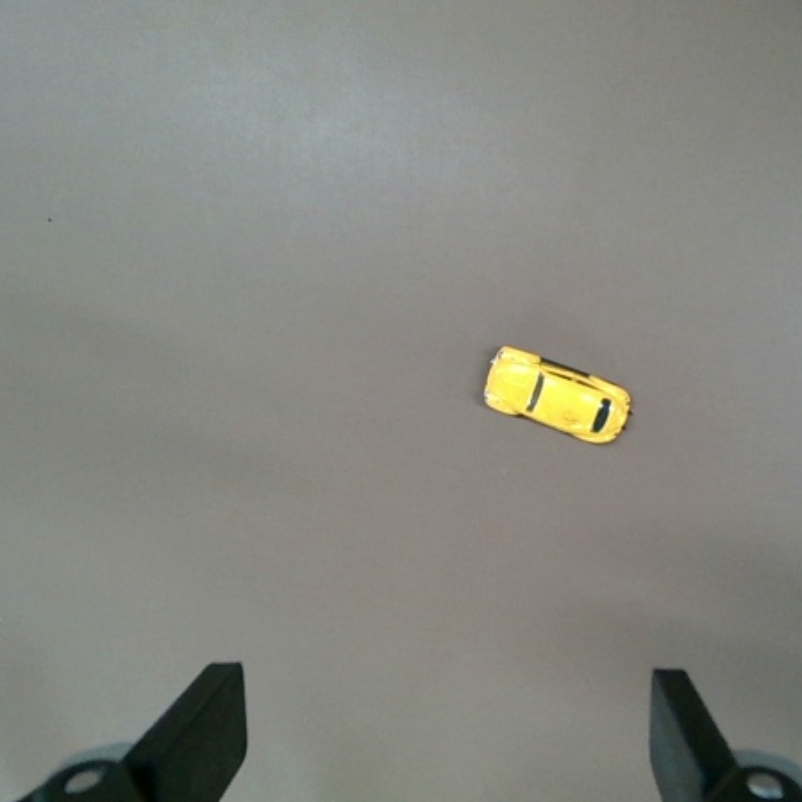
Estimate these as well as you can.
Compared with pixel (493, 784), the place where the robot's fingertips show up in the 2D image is higher.
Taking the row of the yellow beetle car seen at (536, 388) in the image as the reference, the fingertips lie below it.
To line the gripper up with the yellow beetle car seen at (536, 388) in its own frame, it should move 4 centimetres to the right and 5 centimetres up.
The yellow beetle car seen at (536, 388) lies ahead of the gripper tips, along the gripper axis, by 34 centimetres.
